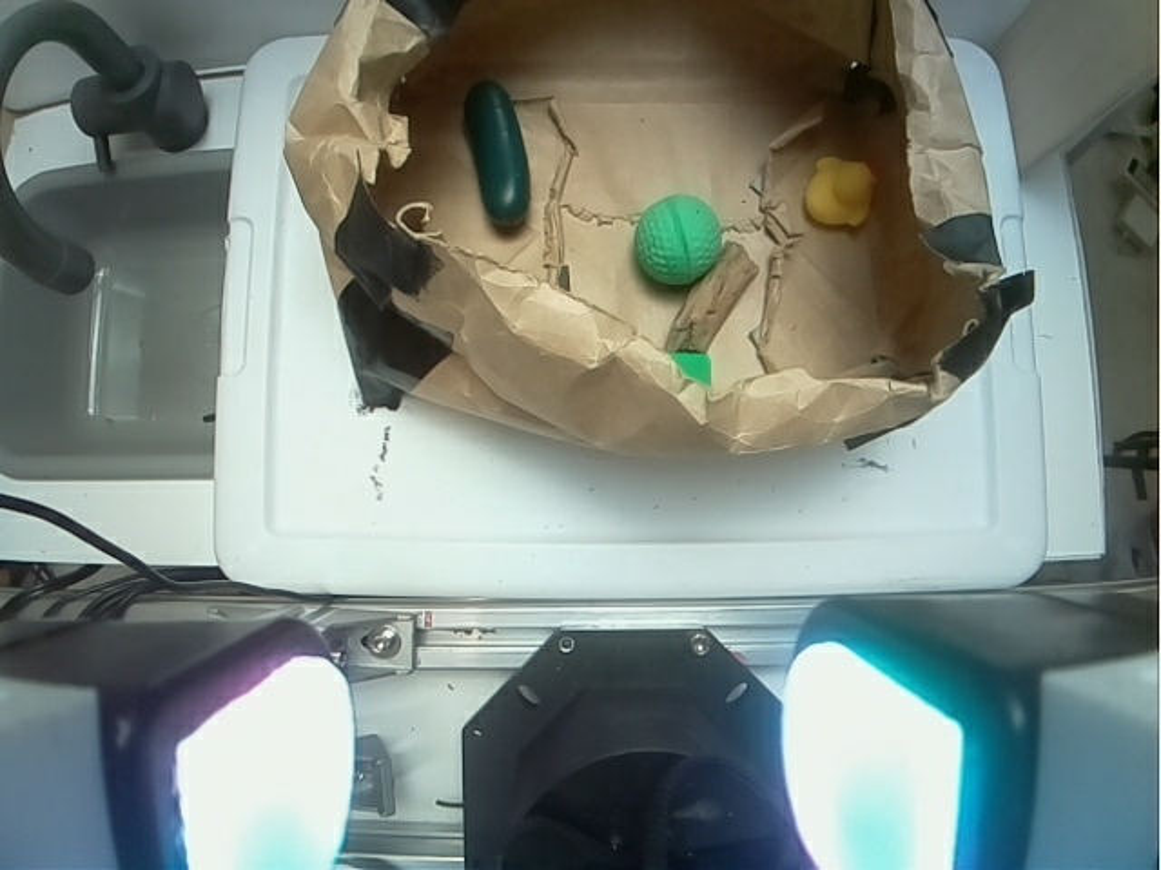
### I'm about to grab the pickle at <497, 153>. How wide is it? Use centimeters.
2.5 cm

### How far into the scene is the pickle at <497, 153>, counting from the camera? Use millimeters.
279 mm

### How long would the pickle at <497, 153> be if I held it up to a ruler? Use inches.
2.9 in

